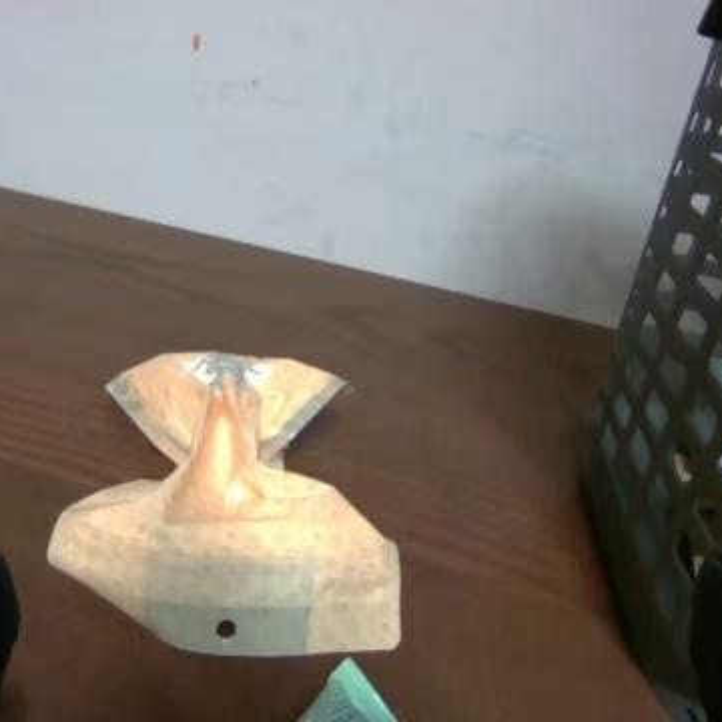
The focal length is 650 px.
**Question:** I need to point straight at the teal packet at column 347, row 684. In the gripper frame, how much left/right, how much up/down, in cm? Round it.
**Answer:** Right: 1cm / down: 15cm.

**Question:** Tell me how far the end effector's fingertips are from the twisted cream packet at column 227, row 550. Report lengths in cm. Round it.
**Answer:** 17cm.

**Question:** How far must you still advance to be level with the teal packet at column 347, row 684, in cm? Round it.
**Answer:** 10cm.

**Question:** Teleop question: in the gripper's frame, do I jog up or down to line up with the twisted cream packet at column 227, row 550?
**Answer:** Down.

